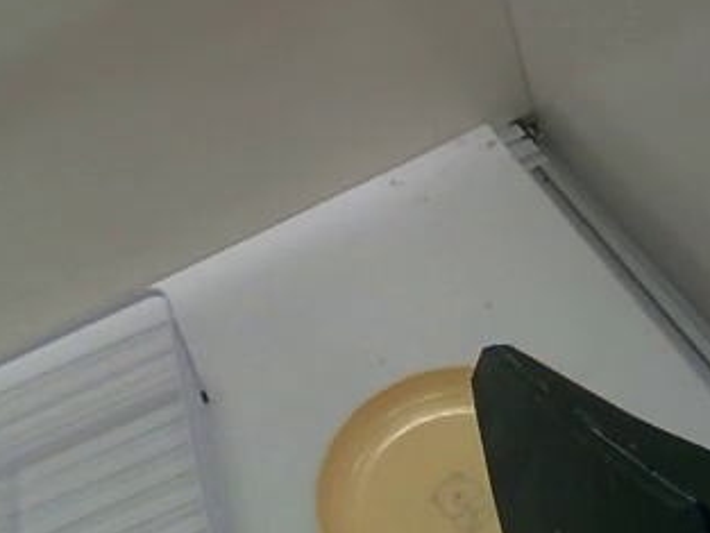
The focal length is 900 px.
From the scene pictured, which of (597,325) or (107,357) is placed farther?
(107,357)

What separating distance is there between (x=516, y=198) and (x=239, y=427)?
0.323 m

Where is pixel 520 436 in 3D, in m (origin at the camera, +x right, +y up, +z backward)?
(0.023, -0.024, -0.130)

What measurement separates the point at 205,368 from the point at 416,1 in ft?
1.249

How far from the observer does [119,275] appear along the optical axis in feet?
2.964

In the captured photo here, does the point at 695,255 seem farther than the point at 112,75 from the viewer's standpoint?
No

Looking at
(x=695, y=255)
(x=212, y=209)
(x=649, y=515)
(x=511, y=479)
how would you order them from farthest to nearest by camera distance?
(x=212, y=209) > (x=695, y=255) > (x=511, y=479) > (x=649, y=515)

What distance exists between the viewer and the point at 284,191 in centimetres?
90.0

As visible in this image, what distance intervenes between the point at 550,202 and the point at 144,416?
1.338ft

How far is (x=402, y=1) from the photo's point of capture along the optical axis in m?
0.805

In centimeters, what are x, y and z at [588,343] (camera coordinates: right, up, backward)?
(17.5, -5.8, -70.6)

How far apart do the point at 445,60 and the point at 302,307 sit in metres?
0.270

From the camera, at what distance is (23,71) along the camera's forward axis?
2.420 feet

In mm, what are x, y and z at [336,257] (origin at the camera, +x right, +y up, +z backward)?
(-19, 9, -853)

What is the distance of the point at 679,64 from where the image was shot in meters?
0.586

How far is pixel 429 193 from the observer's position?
873 mm

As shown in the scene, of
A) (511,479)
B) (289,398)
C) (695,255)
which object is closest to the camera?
(511,479)

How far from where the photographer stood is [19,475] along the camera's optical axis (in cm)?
78.7

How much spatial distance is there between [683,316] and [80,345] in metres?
0.552

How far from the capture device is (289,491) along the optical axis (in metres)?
0.695

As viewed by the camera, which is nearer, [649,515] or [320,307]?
[649,515]

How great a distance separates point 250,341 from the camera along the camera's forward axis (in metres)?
0.814

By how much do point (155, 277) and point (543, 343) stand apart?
0.407 m
